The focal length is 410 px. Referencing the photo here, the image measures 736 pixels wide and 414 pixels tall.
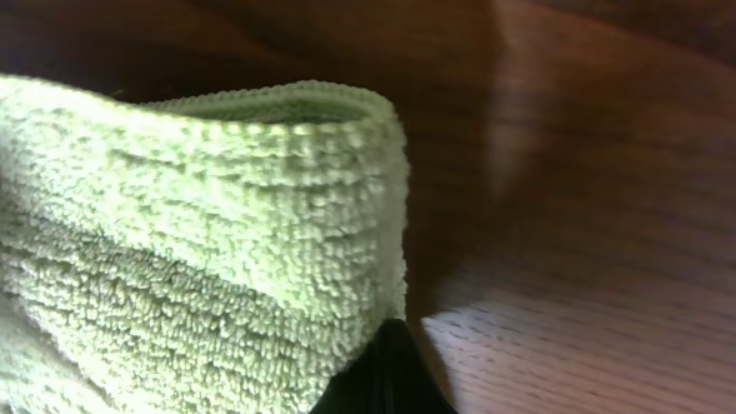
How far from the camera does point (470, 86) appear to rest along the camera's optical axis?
72mm

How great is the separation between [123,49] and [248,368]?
0.081 meters

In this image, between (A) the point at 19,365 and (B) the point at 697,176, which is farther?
(A) the point at 19,365

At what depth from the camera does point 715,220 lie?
68mm

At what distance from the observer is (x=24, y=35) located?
105 mm

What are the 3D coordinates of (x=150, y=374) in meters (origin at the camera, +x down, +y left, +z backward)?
(0.045, 0.058, -0.110)

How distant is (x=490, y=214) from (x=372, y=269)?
2.6cm

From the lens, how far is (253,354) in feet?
0.316

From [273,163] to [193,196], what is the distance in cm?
2.4

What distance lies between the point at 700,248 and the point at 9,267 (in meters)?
0.176

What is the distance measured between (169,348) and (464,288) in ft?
0.250

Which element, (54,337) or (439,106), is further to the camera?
(54,337)

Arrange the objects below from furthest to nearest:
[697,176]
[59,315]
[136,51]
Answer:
[59,315]
[136,51]
[697,176]

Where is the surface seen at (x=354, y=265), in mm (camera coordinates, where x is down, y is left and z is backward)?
(12, 3, -83)

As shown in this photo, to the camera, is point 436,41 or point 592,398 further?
point 592,398

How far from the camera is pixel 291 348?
92 millimetres

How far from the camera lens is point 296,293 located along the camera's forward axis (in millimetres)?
87

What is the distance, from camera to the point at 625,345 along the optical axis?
0.085m

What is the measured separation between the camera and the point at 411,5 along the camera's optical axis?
0.226 feet

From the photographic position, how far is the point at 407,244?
0.093 m

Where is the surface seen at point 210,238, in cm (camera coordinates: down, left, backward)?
(0.7, 3.5, -9.2)

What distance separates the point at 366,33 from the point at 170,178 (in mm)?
52

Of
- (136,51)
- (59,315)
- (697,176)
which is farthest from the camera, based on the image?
(59,315)
